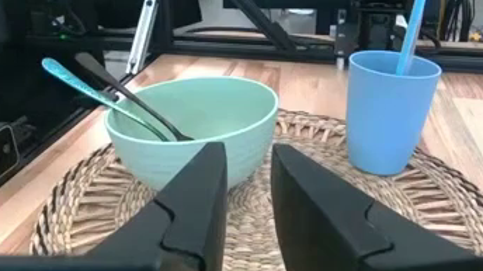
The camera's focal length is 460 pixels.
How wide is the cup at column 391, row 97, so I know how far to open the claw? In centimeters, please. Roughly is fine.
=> About 7cm, judging by the image.
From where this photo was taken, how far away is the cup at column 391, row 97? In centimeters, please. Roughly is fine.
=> The depth is 39cm.
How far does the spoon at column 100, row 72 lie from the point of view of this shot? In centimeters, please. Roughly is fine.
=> Depth: 46cm.
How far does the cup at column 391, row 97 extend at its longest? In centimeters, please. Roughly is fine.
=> Estimated 12cm.
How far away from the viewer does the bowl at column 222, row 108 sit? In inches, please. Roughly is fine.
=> Its depth is about 18in.
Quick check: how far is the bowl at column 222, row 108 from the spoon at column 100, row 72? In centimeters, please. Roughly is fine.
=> It comes to 13cm.
